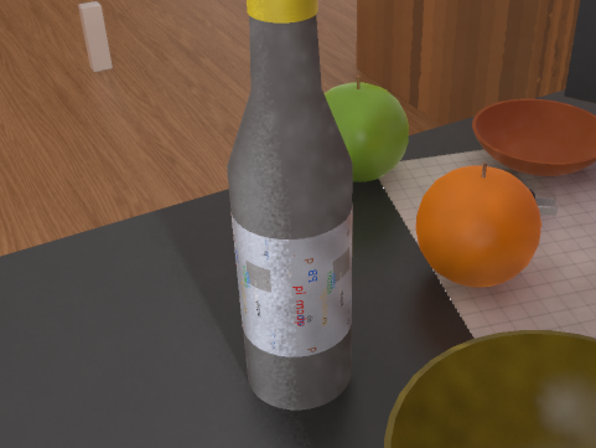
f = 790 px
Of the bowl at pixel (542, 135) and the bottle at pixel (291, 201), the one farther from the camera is the bowl.
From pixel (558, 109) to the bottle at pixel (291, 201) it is 40 centimeters.
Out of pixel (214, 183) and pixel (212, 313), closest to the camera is pixel (212, 313).
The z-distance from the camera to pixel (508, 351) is 39 centimeters.
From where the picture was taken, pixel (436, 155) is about 66 centimeters away.
